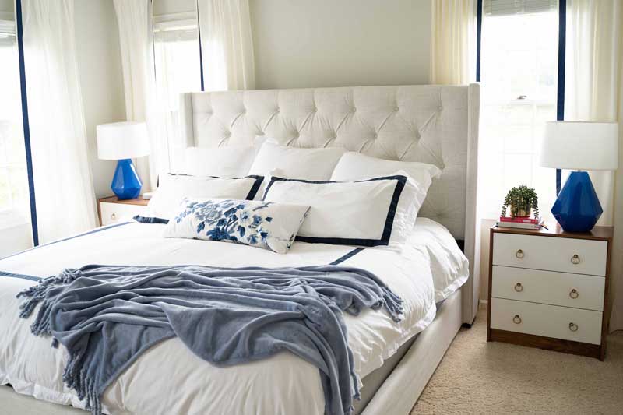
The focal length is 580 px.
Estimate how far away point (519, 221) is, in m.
3.000
